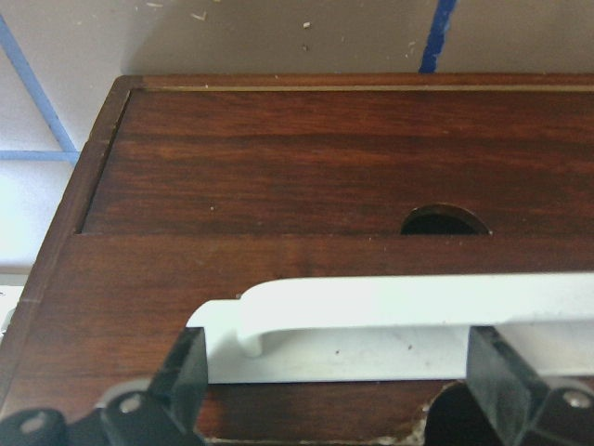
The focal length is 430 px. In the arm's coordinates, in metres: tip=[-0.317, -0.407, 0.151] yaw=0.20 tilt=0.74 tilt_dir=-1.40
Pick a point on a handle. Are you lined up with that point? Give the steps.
Handle: pixel (475, 299)
Going straight down, the gripper lands at: (335, 327)
Error right in the picture ≈ 0.044 m
Error up in the picture ≈ 0.024 m
Picture right, in the arm's axes = (cos(yaw), sin(yaw)) = (cos(0.20), sin(0.20)) = (0.980, 0.199)
Picture up, in the arm's axes = (-sin(yaw), cos(yaw)) = (-0.199, 0.980)
Move = error right × picture right + error up × picture up = 0.044 × (0.980, 0.199) + 0.024 × (-0.199, 0.980) = (0.038, 0.032) m
Target = tip + move = (-0.317, -0.407) + (0.038, 0.032) = (-0.279, -0.375) m
Distance to move = √(0.038² + 0.032²) = 0.050 m
Lined up (within 0.02 m)? 0.050 ≥ 0.02, so no
